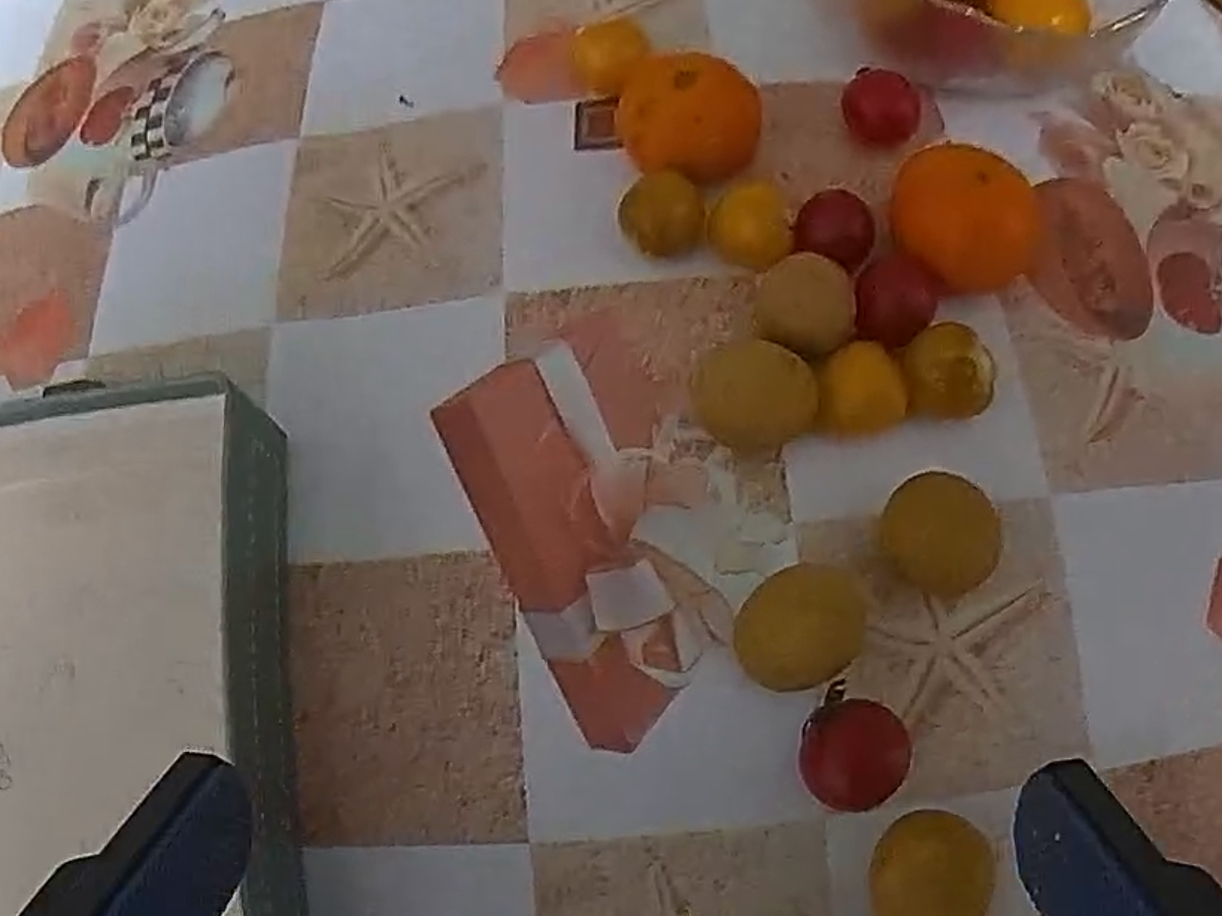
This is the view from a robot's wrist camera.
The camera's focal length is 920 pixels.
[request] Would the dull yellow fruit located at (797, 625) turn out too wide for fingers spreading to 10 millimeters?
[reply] yep
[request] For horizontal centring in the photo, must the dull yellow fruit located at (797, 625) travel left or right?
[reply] left
